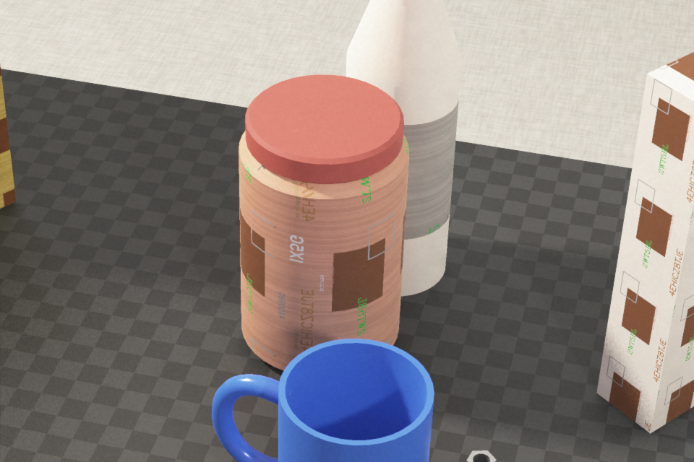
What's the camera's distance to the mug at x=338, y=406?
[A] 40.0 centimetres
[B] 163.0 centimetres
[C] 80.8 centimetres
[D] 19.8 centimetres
[C]
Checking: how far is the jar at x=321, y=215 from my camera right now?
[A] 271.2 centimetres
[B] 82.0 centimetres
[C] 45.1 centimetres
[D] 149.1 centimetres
[B]
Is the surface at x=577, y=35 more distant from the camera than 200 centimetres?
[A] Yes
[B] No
[A]
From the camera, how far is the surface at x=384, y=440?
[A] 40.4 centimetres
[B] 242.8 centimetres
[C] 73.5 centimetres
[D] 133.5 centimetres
[C]
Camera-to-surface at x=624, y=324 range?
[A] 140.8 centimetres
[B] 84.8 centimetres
[B]
